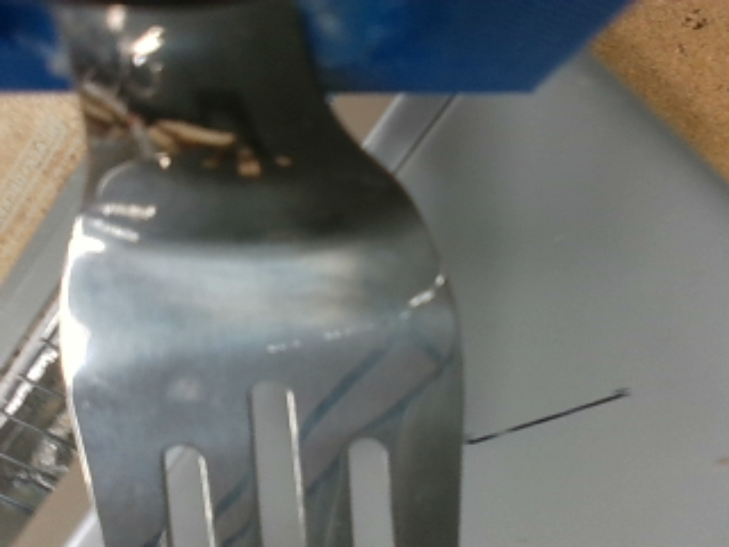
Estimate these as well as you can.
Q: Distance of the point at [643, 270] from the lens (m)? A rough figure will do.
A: About 0.17 meters
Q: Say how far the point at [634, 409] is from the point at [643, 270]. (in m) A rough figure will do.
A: About 0.04 meters
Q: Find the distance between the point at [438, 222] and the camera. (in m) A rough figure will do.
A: About 0.16 meters
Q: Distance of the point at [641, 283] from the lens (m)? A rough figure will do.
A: About 0.18 meters
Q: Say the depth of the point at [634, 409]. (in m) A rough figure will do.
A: About 0.19 meters
